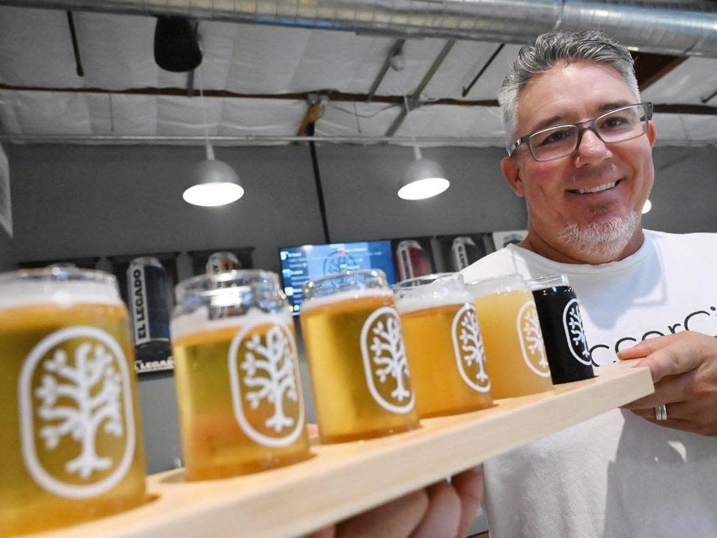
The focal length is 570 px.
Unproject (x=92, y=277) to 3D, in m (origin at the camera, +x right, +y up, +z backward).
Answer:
(-0.23, -0.01, -0.48)

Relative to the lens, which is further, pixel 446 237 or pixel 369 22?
pixel 446 237

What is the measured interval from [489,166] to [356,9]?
361cm

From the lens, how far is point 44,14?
3.23m

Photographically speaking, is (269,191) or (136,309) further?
(269,191)

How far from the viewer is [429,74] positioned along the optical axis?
443 centimetres

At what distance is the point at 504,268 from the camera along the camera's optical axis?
1520 millimetres

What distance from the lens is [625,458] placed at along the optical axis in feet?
3.98

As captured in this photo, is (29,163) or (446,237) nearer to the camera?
(29,163)

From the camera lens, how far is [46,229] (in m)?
4.60

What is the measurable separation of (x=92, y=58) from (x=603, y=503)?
3877 millimetres

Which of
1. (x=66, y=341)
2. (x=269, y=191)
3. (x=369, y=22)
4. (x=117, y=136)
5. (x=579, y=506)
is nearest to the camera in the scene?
(x=66, y=341)

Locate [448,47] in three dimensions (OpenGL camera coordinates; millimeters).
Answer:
(650, 1594, -4073)

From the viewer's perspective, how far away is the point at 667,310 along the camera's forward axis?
1.42 metres

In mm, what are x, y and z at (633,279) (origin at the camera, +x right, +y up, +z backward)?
(706, -26, -1462)

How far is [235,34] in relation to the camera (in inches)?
144

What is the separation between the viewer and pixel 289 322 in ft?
1.91

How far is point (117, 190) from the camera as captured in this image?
16.0 ft

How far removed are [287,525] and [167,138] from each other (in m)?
4.56

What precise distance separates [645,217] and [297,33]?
4.74 meters

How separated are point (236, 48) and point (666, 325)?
332 cm

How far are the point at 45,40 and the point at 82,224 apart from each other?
5.41ft

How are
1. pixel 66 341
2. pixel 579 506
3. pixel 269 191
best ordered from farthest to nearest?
pixel 269 191 → pixel 579 506 → pixel 66 341
